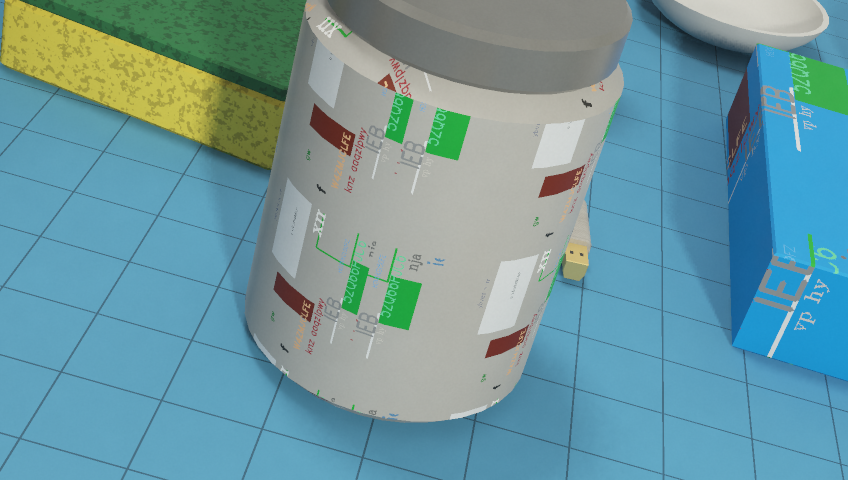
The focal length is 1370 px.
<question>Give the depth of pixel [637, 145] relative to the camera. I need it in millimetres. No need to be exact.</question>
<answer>roughly 570 millimetres</answer>
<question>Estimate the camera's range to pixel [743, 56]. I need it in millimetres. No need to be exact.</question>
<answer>roughly 680 millimetres</answer>
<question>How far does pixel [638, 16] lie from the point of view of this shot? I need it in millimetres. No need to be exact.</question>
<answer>roughly 691 millimetres</answer>
